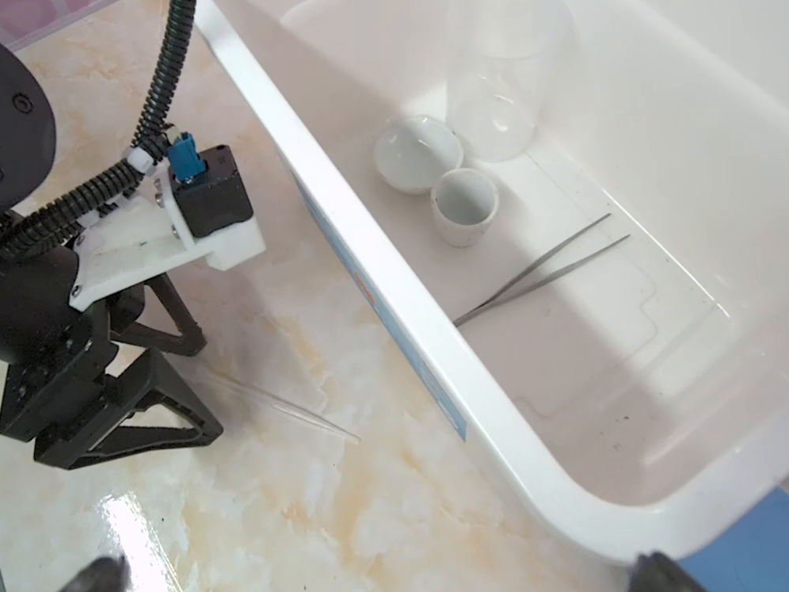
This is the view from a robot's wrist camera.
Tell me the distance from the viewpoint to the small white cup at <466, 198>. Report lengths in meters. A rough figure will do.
The depth is 0.37 meters.
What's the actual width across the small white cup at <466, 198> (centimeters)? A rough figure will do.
Looks like 5 centimeters.
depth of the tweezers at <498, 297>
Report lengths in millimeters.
Its depth is about 356 millimeters.
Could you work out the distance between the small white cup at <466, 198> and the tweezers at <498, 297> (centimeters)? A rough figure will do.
Approximately 7 centimeters.
